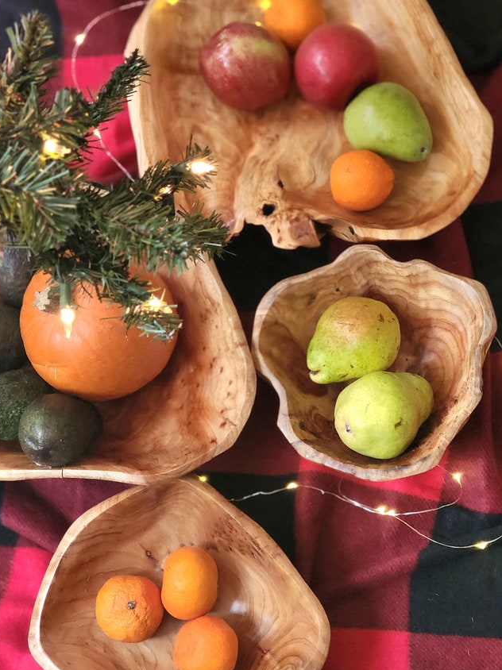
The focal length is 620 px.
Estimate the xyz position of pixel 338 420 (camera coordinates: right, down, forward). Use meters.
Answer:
(0.10, 0.10, 0.74)

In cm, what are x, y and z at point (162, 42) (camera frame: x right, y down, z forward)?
(-13, -42, 91)

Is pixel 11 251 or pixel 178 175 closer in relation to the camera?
pixel 178 175

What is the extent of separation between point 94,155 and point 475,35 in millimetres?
614

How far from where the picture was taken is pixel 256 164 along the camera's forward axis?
0.90 meters

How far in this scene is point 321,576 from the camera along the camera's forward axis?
81cm

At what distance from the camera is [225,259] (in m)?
0.93

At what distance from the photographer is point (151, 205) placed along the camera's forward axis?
0.55 meters

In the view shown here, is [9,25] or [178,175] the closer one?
[178,175]

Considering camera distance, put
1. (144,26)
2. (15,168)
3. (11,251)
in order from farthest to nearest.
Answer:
1. (144,26)
2. (11,251)
3. (15,168)

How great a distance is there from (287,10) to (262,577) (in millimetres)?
771

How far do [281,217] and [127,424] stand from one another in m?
0.34

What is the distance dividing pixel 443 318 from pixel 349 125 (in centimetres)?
30

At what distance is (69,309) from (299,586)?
1.36ft

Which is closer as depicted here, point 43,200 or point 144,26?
point 43,200

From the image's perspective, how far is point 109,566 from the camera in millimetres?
769

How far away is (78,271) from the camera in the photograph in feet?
1.82

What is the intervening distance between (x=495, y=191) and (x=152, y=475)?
2.10 ft

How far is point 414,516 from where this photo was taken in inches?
32.2

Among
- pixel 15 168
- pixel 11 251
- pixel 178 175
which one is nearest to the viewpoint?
pixel 15 168

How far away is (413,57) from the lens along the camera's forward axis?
90cm

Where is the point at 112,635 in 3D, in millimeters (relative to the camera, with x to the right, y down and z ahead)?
(-162, 352, 714)

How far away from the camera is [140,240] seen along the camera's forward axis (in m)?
0.52
